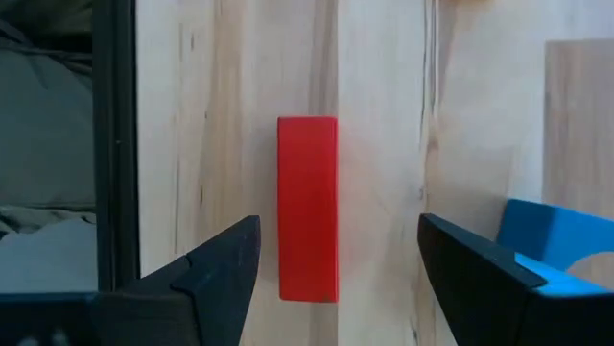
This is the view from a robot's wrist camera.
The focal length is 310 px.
A sideways reach starts at the blue block seen at [557, 234] and ends at the red block seen at [305, 133]. Which image direction is that, right or left? Return JSON. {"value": "left"}
If someone who confuses left with right were asked to point at the object on the left here, which would they point at, the blue block seen at [557, 234] or the red block seen at [305, 133]? Return JSON. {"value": "the blue block"}
